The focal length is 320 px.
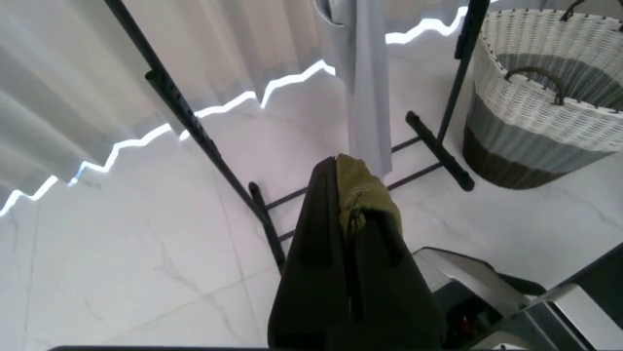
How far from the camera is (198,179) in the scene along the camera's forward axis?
4.411ft

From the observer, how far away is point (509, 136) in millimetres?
924

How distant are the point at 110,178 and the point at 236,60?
0.771 meters

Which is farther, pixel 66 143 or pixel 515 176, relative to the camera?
pixel 66 143

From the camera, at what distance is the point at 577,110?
29.28 inches

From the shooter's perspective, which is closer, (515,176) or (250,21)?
(515,176)

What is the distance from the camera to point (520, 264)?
3.257 ft

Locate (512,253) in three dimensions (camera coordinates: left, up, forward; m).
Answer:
(-0.654, -0.247, 1.012)

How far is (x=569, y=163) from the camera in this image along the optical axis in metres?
0.898

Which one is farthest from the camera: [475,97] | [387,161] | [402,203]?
[402,203]

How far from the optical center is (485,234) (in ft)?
3.462

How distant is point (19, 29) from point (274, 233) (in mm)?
1050

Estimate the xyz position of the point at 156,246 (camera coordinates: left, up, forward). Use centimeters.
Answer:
(58.7, -26.5, 121.4)

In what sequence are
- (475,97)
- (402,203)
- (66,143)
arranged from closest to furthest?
(475,97), (402,203), (66,143)

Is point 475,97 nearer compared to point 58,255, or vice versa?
point 475,97

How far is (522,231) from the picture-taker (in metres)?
1.042

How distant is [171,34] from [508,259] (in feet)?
4.706

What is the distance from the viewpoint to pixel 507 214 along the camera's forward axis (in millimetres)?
1079

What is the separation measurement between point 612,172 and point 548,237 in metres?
0.359

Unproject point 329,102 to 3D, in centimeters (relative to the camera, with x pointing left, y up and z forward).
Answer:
(-9.4, 34.2, 146.6)

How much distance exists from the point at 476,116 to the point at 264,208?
2.623 feet

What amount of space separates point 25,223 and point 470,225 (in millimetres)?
1791

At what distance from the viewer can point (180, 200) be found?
4.283ft
